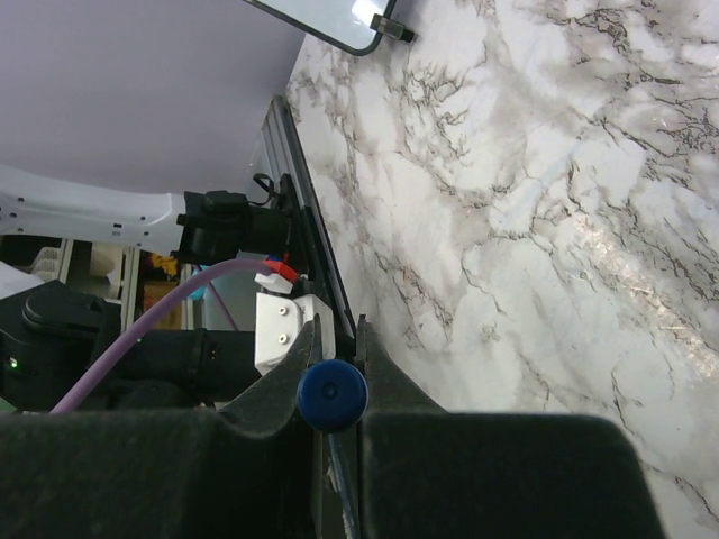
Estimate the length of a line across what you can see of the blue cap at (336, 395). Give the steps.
Actual size ≈ 1.3 cm
Endpoints: (297, 395), (367, 395)
Size in pixels = 367 − 297 = 70 px
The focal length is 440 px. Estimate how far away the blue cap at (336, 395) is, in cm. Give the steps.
Distance = focal length × actual size / size in pixels = 440 × 1.3 / 70 = 8.2 cm
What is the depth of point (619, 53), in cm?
22.6
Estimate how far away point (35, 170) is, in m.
0.737
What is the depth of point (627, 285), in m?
0.211
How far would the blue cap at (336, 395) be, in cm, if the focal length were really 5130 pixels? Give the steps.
Distance = focal length × actual size / size in pixels = 5130 × 1.3 / 70 = 95.3 cm
